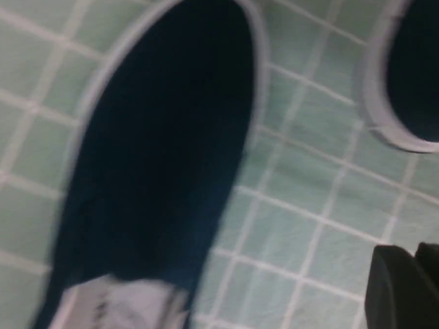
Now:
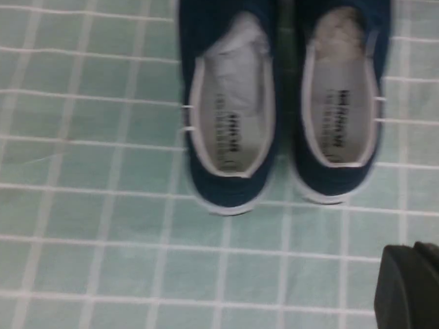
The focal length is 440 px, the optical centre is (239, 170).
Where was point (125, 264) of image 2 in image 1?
out of view
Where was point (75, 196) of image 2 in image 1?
out of view
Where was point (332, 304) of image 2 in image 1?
out of view
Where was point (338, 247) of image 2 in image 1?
out of view
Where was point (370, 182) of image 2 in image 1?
out of view
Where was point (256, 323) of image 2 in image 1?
out of view
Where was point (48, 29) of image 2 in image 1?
out of view
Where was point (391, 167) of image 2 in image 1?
out of view
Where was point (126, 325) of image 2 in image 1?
out of view
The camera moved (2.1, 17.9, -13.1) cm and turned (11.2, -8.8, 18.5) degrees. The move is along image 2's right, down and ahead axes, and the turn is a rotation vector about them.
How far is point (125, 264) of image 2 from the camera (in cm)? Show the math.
In image 1: out of view, so can't triangulate
Depth by eye ≈ 33.9 cm
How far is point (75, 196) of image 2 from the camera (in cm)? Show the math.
In image 1: out of view, so can't triangulate
Depth by eye ≈ 35.3 cm
